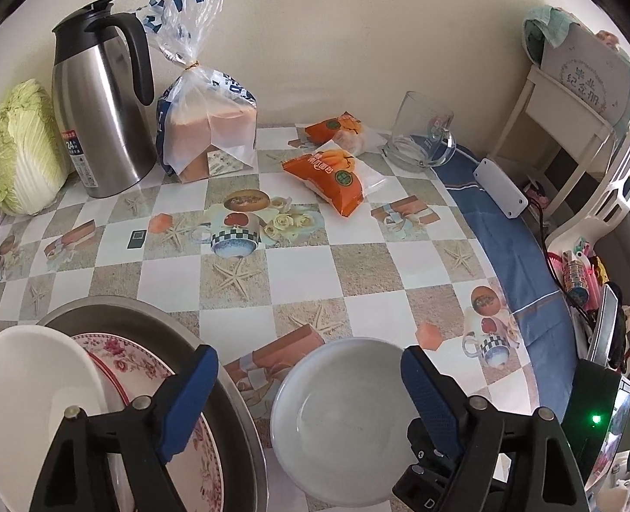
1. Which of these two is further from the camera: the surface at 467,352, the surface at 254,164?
Measured from the camera, the farther of the surface at 467,352 and the surface at 254,164 is the surface at 254,164.
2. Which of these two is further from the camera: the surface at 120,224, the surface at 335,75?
Measured from the camera, the farther of the surface at 120,224 and the surface at 335,75 is the surface at 335,75.
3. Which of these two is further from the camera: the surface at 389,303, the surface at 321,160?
Measured from the camera, the farther of the surface at 389,303 and the surface at 321,160 is the surface at 321,160.
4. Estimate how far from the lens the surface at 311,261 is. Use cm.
From the viewpoint of this photo, the surface at 311,261 is 25.8 cm away.
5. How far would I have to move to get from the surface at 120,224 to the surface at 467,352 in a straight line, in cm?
Measured in 3D, the distance from the surface at 120,224 to the surface at 467,352 is 40.7 cm.
